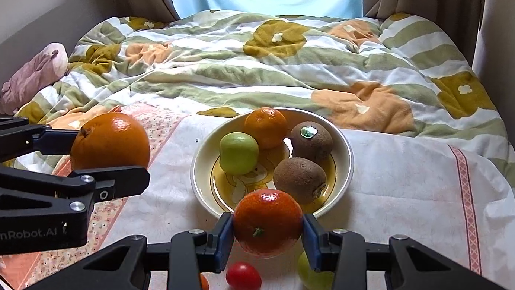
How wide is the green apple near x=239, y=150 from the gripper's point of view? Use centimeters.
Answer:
Somewhere near 4.8 cm.
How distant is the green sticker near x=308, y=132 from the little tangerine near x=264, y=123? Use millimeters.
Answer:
I get 58 mm.
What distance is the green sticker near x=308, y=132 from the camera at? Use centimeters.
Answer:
I'd say 34.6 cm.
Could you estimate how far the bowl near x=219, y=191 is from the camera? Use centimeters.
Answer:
34.7 cm.
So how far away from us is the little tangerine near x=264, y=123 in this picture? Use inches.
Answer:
Roughly 14.2 in.
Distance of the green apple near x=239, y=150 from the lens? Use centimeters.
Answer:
Close to 33.4 cm.
